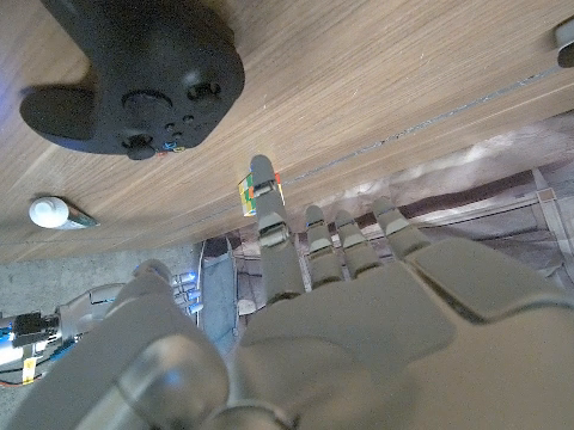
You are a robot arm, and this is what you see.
Q: hey which is further back, the spot at (1, 114) or the spot at (130, 44)
A: The spot at (1, 114).
Q: Tell me if the spot at (435, 18) is nearer to the camera than 30 centimetres. Answer yes or no.
A: Yes.
Q: Depth to the spot at (170, 110), please.
A: ~16.4 centimetres.
Q: I'm wondering how far the spot at (182, 129) is from the spot at (1, 114).
A: ~14.0 centimetres.
Q: Which is closest to the camera between the spot at (425, 23) and the spot at (171, 85)?
A: The spot at (171, 85).
